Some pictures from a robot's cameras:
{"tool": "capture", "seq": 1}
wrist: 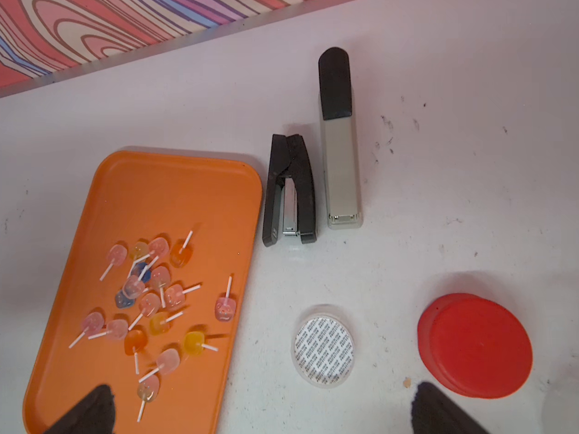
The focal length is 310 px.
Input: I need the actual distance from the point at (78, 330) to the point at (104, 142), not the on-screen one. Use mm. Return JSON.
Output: {"answer_mm": 222}
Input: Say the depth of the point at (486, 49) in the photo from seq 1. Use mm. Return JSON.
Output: {"answer_mm": 324}
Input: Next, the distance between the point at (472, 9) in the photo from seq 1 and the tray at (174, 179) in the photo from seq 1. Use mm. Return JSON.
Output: {"answer_mm": 360}
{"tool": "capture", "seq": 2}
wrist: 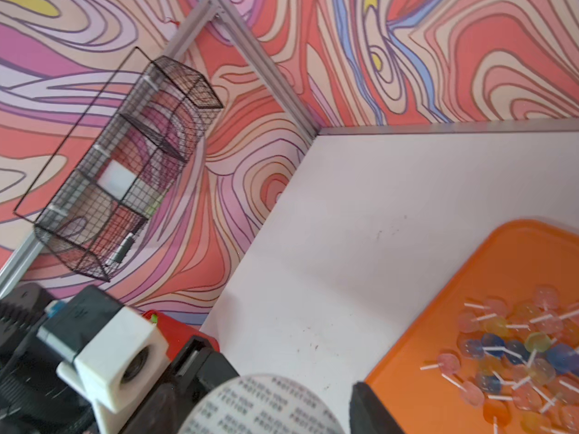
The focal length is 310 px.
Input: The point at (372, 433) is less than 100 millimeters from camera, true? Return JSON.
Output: {"answer": true}
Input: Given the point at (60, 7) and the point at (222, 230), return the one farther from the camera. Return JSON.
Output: {"answer": "point at (222, 230)"}
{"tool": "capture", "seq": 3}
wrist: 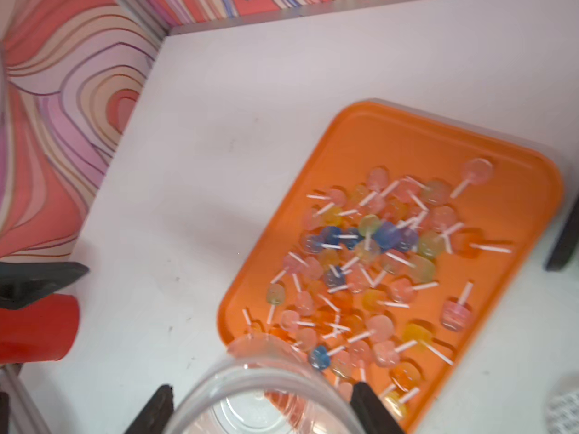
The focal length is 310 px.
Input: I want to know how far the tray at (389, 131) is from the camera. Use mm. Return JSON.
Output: {"answer_mm": 350}
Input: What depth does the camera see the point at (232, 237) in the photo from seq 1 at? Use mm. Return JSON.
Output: {"answer_mm": 318}
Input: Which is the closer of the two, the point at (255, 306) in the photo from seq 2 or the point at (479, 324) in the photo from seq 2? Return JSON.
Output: {"answer": "point at (479, 324) in the photo from seq 2"}
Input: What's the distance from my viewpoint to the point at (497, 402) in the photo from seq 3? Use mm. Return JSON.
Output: {"answer_mm": 244}
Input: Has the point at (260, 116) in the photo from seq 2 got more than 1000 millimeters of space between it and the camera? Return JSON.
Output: {"answer": false}
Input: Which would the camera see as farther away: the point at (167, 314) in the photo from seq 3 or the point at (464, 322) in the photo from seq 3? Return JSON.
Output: {"answer": "point at (167, 314) in the photo from seq 3"}
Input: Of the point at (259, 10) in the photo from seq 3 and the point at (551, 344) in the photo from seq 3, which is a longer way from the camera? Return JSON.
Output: {"answer": "point at (259, 10) in the photo from seq 3"}
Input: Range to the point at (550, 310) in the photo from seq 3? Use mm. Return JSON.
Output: {"answer_mm": 248}
